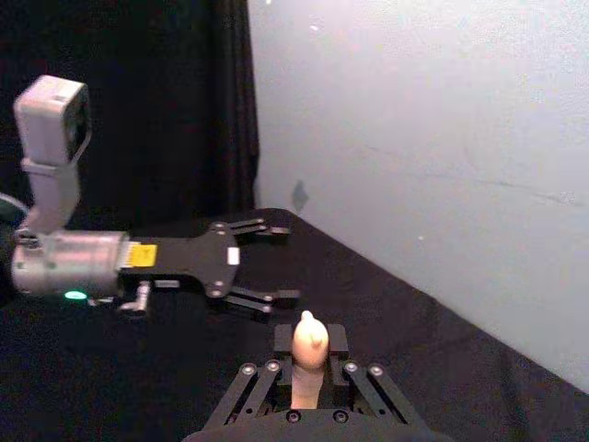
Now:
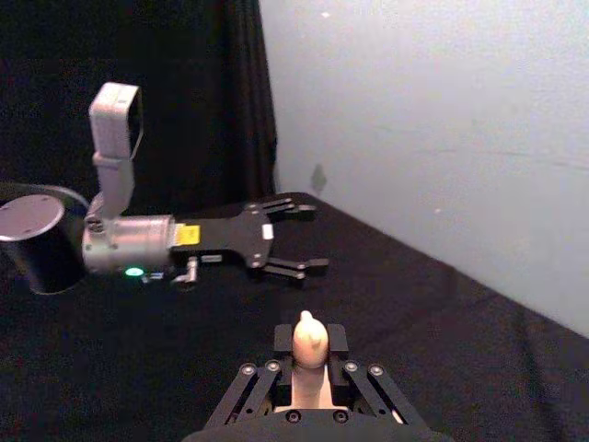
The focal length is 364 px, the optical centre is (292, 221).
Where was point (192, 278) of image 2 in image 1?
[142, 306]
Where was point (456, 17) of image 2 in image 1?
[450, 36]
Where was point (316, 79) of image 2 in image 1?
[301, 92]
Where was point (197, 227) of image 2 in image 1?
[153, 247]
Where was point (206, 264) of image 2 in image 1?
[160, 290]
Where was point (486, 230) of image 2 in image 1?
[471, 262]
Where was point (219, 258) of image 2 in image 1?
[175, 284]
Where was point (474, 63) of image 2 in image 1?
[466, 85]
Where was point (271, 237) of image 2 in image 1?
[236, 262]
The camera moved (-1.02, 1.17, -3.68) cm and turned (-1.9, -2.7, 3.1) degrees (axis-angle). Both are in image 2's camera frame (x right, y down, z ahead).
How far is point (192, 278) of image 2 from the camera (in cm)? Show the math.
In image 1: (142, 306)
Lens distortion: small
With the camera's turn undone = (142, 306) rotated by (1.9, 2.7, -3.1) degrees = (167, 299)
Parallax in x = 167 - 192 = -25 px
Pixels from centre = 167 - 292 = -125 px
Depth = (focal length * move right - pixels from centre * move ahead) / parallax = (364 * (-1.02) - (-125) * (-3.68)) / (-25) = (-371.28 - 460) / (-25) = -831.28 / (-25) = 33.3 cm
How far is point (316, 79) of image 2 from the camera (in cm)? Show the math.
In image 1: (301, 92)
Lens distortion: small
With the camera's turn undone = (301, 92) rotated by (1.9, 2.7, -3.1) degrees = (311, 77)
Parallax in x = 311 - 316 = -5 px, too small to triangulate
Depth ≈ 72.6 cm
